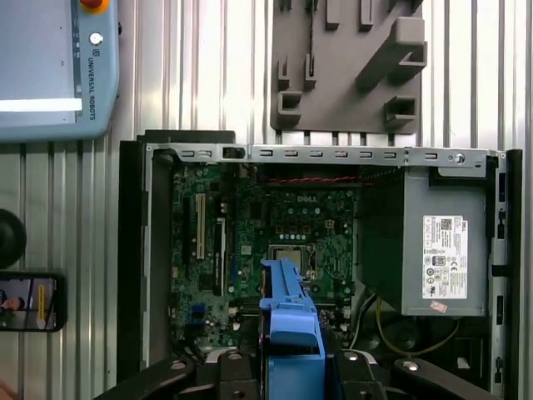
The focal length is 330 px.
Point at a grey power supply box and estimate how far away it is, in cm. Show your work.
Position in the image: (442, 250)
Endpoints: (423, 167), (423, 315)
Span in the image = 315 - 167 = 148 px
Real span ≈ 13.8 cm
Depth = focal length × real span / span in the image = 330 × 13.8 / 148 = 30.8 cm
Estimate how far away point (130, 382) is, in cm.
9.5
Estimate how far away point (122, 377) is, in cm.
28.4
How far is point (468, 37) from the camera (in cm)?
46.7
